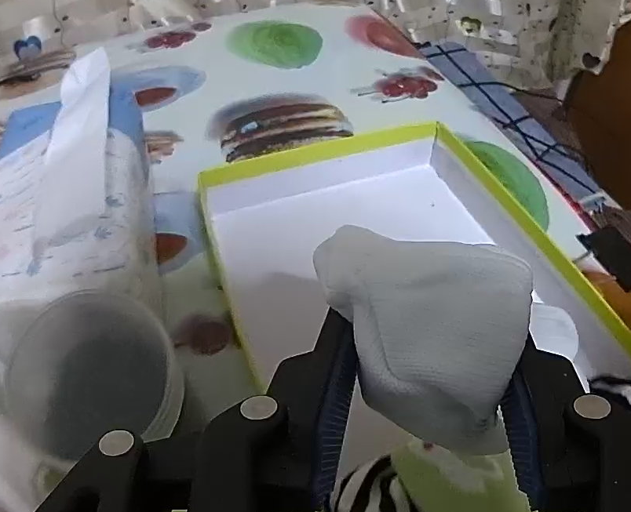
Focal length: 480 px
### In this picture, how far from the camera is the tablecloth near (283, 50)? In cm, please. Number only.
40.5

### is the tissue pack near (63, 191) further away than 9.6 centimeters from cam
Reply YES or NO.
YES

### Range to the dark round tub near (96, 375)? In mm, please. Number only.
156

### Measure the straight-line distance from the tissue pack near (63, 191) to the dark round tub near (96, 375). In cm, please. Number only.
7.0

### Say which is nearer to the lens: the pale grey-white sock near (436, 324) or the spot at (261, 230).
pale grey-white sock near (436, 324)

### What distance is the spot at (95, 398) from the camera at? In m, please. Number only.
0.151

